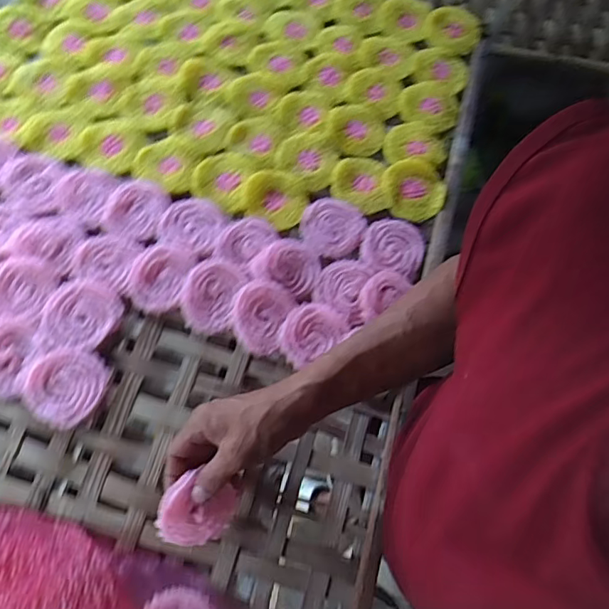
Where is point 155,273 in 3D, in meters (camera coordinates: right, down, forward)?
(-0.159, -0.033, 0.560)

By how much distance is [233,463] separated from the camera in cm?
42.1

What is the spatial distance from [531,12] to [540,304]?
0.783 meters

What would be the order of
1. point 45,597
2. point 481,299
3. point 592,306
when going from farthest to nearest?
1. point 45,597
2. point 481,299
3. point 592,306

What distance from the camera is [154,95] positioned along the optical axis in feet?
2.121

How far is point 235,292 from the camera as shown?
1.830 ft

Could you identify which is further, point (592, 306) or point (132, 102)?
point (132, 102)

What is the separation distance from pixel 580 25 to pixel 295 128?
21.48 inches

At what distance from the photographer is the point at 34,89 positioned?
647 millimetres

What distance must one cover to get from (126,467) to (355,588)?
24.5 centimetres

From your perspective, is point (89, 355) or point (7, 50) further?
point (7, 50)

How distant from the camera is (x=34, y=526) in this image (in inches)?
18.59

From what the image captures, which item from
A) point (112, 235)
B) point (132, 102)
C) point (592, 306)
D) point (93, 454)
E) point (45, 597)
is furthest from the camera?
point (132, 102)

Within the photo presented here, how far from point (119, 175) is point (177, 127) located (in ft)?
0.298

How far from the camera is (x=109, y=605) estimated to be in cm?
44.8

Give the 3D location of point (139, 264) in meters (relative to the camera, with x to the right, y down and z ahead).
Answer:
(-0.176, -0.043, 0.558)

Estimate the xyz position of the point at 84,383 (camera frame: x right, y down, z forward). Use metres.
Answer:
(-0.217, 0.078, 0.515)

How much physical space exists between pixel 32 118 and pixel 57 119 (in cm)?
2.9

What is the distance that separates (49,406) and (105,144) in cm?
31.0

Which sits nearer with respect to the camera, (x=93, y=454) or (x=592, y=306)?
(x=592, y=306)

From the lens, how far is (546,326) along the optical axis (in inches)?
10.06

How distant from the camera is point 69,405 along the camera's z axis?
50.9cm

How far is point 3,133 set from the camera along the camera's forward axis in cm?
61.3
